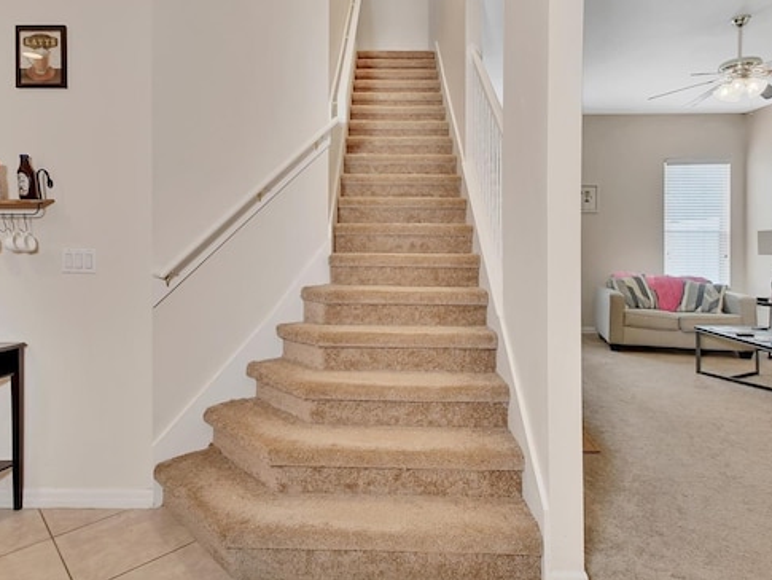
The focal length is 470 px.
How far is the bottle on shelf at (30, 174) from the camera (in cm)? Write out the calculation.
Endpoints: (25, 153), (30, 199)
Real span ≈ 20.5 cm
Span in the image = √((30 − 25)² + (199 − 153)²) = 46 px
Depth = focal length × real span / span in the image = 470 × 20.5 / 46 = 209.5 cm
